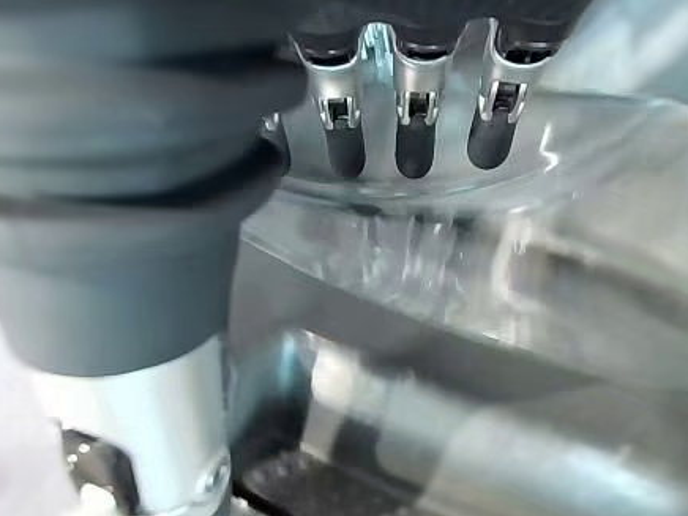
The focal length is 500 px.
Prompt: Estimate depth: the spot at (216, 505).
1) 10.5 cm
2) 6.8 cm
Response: 2)

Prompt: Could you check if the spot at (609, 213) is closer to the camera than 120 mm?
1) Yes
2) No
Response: 2)

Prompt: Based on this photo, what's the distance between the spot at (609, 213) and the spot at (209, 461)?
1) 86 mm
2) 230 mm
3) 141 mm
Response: 2)

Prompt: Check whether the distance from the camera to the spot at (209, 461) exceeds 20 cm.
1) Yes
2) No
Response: 2)

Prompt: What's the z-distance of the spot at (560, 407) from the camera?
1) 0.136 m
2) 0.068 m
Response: 1)

